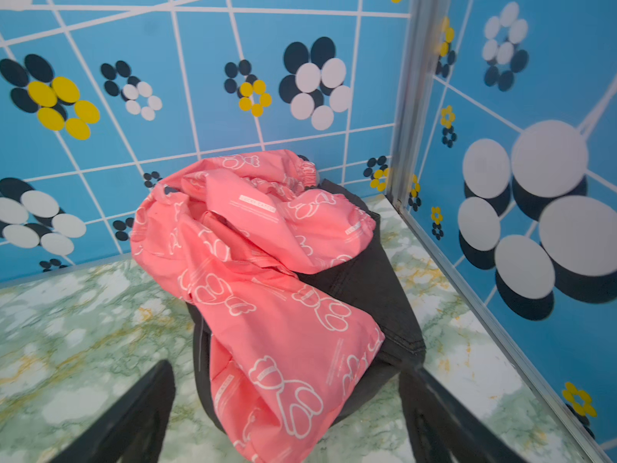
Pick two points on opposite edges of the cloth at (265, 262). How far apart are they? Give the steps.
Physical size ≈ 31.8 cm
Edges: (211, 158), (342, 406)
Apparent size = √((342 - 211)² + (406 - 158)²) = 280 px
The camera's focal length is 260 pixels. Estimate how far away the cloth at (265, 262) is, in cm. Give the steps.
Depth = focal length · physical size / apparent size = 260 · 31.8 / 280 = 29.5 cm
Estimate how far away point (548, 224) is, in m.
0.290
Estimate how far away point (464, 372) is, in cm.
30.7
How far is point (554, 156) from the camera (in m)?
0.269
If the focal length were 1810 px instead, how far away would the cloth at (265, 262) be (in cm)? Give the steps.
Depth = focal length · physical size / apparent size = 1810 · 31.8 / 280 = 205.6 cm
